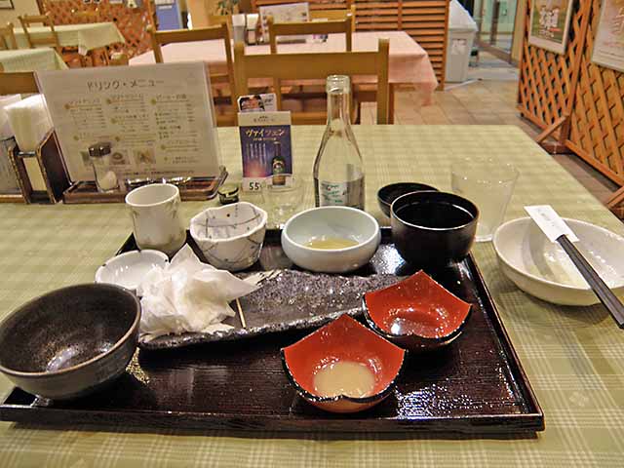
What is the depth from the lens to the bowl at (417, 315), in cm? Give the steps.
Edges: (373, 290), (449, 344)
Real size across the view ≈ 9.2 cm
Size in pixels = √((449 − 373)² + (344 − 290)²) = 93 px
Focal length ≈ 470 px
Distance = focal length × real size / size in pixels = 470 × 9.2 / 93 = 46.5 cm
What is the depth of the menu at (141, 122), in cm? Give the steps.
Edges: (53, 128), (214, 119)
Real size across the view ≈ 25.8 cm
Size in pixels = √((214 − 53)² + (128 − 119)²) = 161 px
Distance = focal length × real size / size in pixels = 470 × 25.8 / 161 = 75.3 cm
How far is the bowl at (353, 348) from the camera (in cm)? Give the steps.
Edges: (300, 396), (393, 343)
Real size across the view ≈ 8.6 cm
Size in pixels = √((393 − 300)² + (396 − 343)²) = 107 px
Distance = focal length × real size / size in pixels = 470 × 8.6 / 107 = 37.8 cm
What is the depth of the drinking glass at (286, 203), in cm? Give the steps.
Edges: (281, 174), (281, 226)
Real size across the view ≈ 7.3 cm
Size in pixels = 226 − 174 = 52 px
Distance = focal length × real size / size in pixels = 470 × 7.3 / 52 = 66.0 cm
